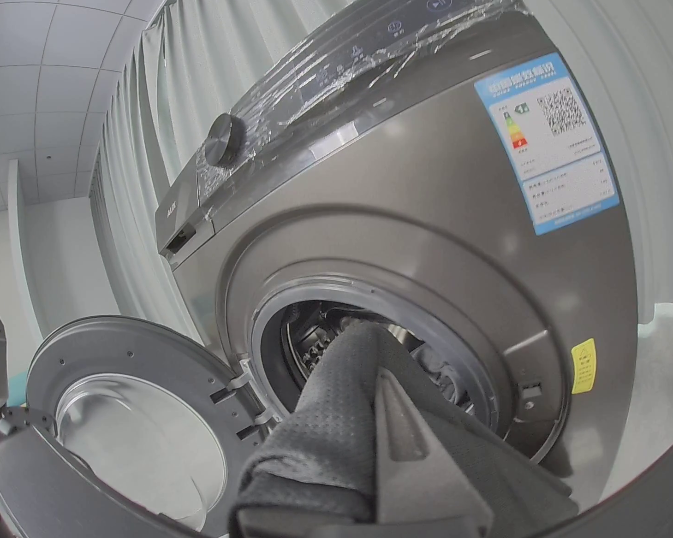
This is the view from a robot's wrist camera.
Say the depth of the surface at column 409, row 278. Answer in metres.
That's 0.190m.
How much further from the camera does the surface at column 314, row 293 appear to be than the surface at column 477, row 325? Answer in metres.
Looks like 0.065m.
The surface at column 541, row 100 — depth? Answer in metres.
Roughly 0.096m from the viewpoint.
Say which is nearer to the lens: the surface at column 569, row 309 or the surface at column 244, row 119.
The closer one is the surface at column 569, row 309.
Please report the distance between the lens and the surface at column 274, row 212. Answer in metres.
Roughly 0.228m from the viewpoint.
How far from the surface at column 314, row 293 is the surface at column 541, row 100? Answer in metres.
The distance is about 0.244m.
